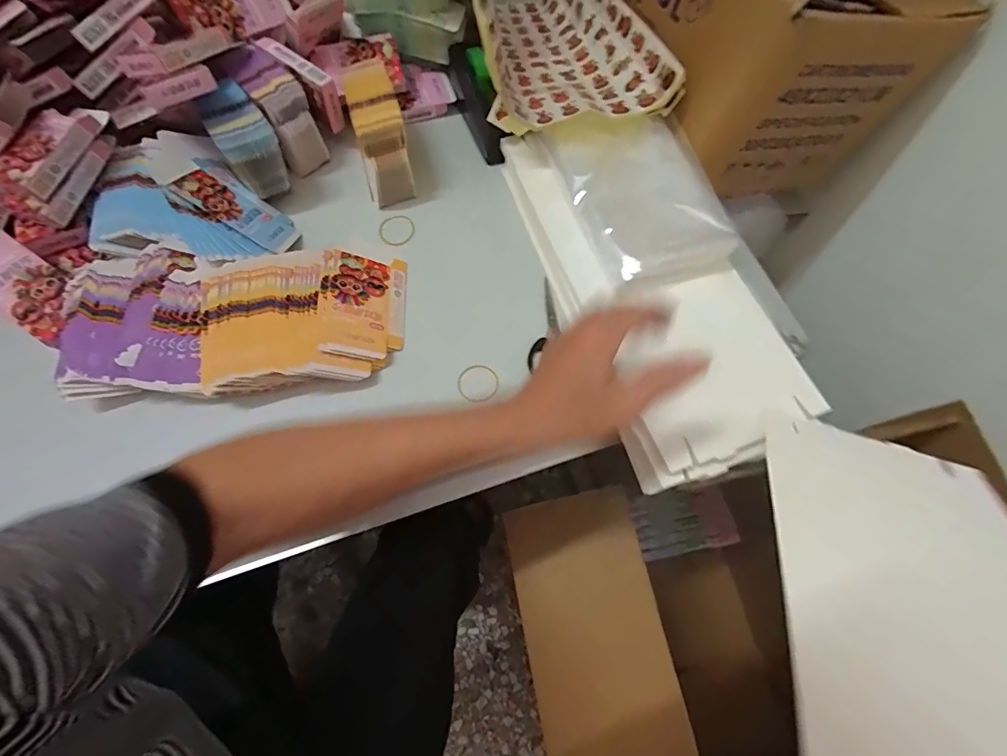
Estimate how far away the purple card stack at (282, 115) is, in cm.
55.2
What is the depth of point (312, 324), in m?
0.44
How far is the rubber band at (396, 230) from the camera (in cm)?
54.5
